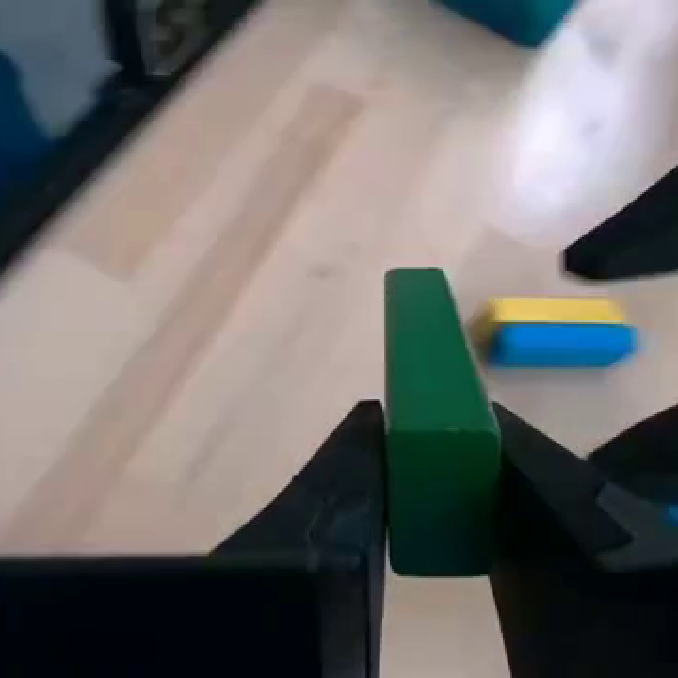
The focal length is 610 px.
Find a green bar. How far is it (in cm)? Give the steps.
Location: (445, 435)
Endpoints: (387, 422), (496, 422)
Size in pixels = 496 - 387 = 109 px
Actual size: about 1.5 cm
Distance from the camera = focal length * actual size / size in pixels = 610 * 1.5 / 109 = 8.4 cm
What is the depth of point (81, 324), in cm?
27.3
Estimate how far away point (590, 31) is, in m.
0.476
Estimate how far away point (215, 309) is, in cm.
29.2
